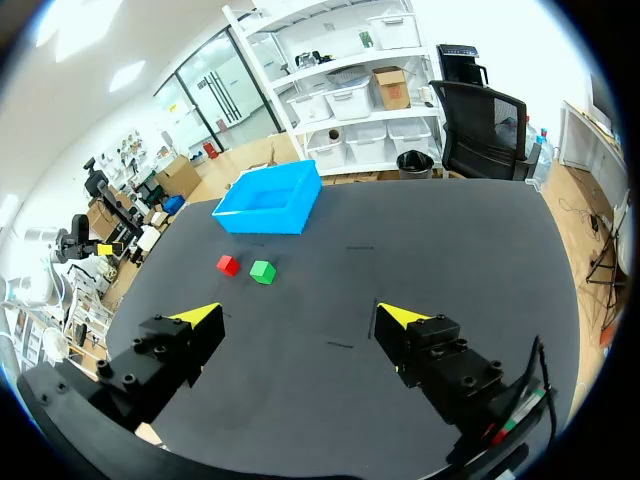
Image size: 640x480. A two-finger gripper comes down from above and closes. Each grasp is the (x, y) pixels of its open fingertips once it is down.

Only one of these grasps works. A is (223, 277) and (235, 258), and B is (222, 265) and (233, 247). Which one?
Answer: A

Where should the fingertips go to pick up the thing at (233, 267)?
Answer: [[226, 282], [237, 254]]

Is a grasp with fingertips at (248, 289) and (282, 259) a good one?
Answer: Yes

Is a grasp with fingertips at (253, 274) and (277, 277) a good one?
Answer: Yes

